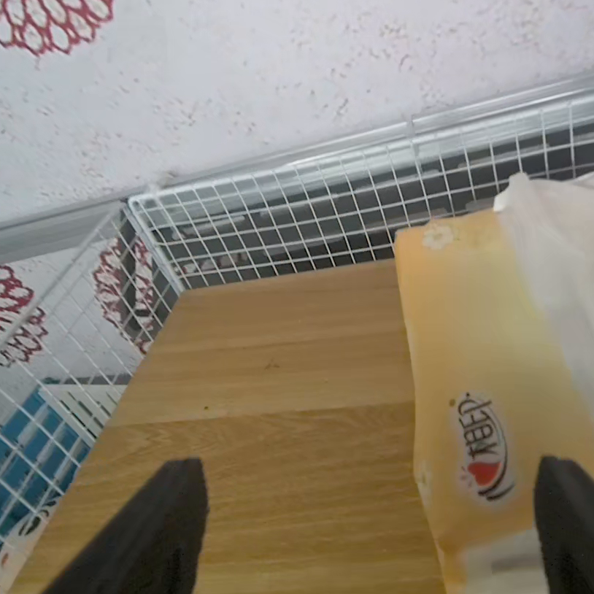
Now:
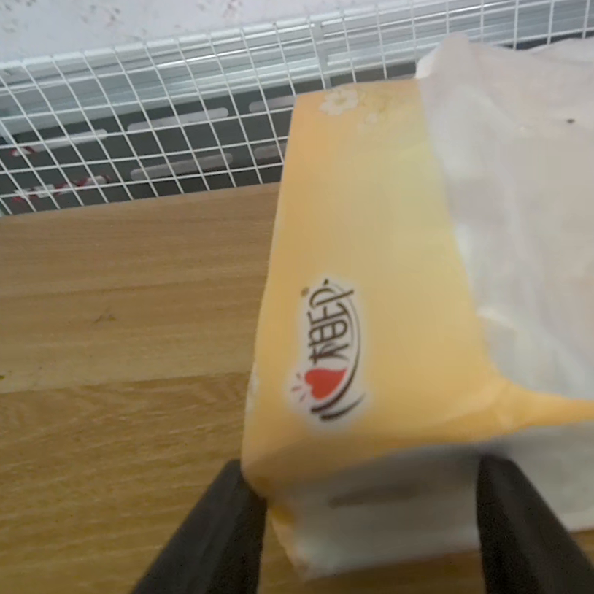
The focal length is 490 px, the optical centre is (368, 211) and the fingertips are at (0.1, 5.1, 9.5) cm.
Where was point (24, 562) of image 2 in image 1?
[242, 529]
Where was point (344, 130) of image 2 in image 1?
[446, 261]
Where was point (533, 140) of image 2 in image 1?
out of view
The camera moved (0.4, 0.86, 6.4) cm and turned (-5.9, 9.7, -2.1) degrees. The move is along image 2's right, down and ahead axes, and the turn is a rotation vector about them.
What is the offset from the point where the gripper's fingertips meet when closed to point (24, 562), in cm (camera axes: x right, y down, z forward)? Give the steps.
Match in image 1: (242, 529)
Lens distortion: small
Without the rotation = (242, 529) rotated by (5.9, -9.7, 2.1) degrees = (148, 472)
Disparity in x = 148 − 24 = 124 px
Pixels from centre = 148 − 368 = -220 px
Depth = (focal length × move right − pixels from centre × move ahead) / disparity = (490 × 0.4 − (-220) × 6.4) / 124 = (196 − (-1408)) / 124 = 1604 / 124 = 12.9 cm
Right of the camera ≈ -9.0 cm
Down from the camera ≈ 8.6 cm
Offset = (right, down, depth) − fingertips = (-9.0, 8.6, 12.9) − (0.1, 5.1, 9.5) = (-9.1, 3.5, 3.4) cm
Would closing now pinch that exact spot? no
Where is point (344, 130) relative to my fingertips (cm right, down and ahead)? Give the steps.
Match in image 1: (446, 261)
Lens distortion: small, but non-square pixels can throw off triangulation
Depth by eye ≈ 14.4 cm
Right of the camera ≈ -0.7 cm
Down from the camera ≈ -2.2 cm
Offset = (right, down, depth) − fingertips = (-0.7, -2.2, 14.4) − (0.1, 5.1, 9.5) = (-0.8, -7.3, 4.9) cm
Would closing now pinch that exact spot? no
